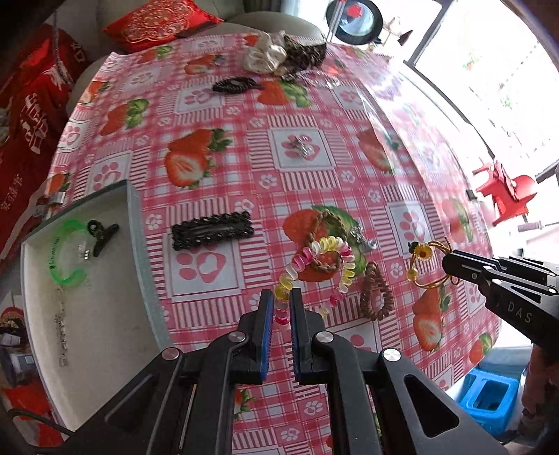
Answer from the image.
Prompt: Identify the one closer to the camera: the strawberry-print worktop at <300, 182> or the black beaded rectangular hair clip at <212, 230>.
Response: Going with the black beaded rectangular hair clip.

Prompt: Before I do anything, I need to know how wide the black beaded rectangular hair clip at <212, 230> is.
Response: My estimate is 2.7 cm.

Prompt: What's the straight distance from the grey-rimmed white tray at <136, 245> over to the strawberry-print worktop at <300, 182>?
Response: 18.1 cm or so.

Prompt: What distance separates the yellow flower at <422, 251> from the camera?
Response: Close to 16.8 cm.

